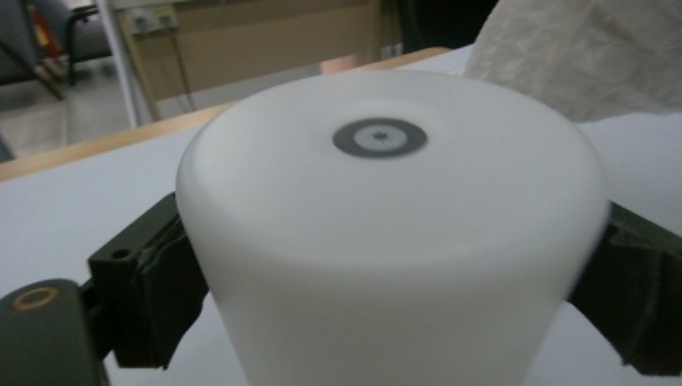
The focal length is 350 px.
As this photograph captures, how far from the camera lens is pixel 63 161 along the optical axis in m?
0.364

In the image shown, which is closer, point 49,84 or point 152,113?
point 152,113

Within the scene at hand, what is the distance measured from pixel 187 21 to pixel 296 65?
512 millimetres

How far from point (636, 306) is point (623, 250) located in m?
0.012

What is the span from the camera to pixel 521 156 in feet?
0.202

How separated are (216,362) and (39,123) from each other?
279.0 cm

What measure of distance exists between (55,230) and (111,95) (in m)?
2.809

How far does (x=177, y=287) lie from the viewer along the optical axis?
2.94 inches

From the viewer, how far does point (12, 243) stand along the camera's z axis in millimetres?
239

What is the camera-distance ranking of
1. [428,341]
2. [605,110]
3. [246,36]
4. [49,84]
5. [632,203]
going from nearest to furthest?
1. [428,341]
2. [605,110]
3. [632,203]
4. [246,36]
5. [49,84]

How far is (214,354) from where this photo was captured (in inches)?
6.52

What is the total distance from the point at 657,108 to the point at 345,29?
1735mm

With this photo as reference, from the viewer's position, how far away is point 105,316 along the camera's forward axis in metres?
0.066

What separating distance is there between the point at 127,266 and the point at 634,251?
0.305 feet

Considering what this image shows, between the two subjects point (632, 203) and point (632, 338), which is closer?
point (632, 338)

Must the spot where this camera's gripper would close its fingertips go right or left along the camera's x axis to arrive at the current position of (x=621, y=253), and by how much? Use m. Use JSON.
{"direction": "right", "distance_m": 0.043}

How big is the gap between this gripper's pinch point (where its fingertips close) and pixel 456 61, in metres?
0.463

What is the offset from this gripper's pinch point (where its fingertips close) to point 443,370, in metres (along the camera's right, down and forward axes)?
(0.006, 0.026, -0.058)

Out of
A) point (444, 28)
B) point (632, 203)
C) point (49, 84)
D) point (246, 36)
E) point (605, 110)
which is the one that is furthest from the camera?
point (49, 84)

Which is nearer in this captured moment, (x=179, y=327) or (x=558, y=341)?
(x=179, y=327)

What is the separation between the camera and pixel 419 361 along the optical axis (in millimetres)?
52

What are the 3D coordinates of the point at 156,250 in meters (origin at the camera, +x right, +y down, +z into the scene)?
(-0.037, 0.011, 0.070)

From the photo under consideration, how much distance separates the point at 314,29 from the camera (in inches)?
64.46

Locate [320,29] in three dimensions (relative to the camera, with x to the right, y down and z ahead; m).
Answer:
(-0.094, -0.775, 1.650)

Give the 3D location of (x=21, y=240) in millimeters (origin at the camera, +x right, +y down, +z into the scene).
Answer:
(-222, 33, 241)

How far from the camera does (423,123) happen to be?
0.072 meters

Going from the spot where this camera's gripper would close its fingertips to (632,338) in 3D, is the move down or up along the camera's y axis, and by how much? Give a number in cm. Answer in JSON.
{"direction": "down", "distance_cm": 2.7}
